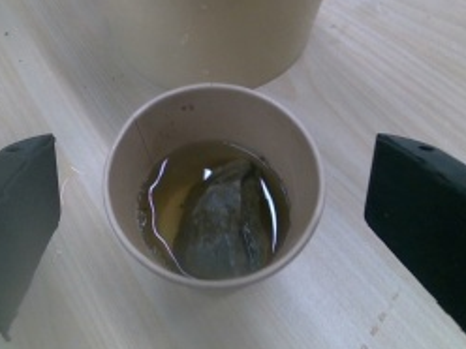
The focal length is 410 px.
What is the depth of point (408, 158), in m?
0.08
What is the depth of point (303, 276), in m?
0.19
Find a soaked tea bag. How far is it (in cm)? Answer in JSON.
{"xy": [222, 242], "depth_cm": 15.3}
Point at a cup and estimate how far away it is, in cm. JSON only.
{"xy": [207, 111], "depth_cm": 16.3}
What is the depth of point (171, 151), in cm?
17.6
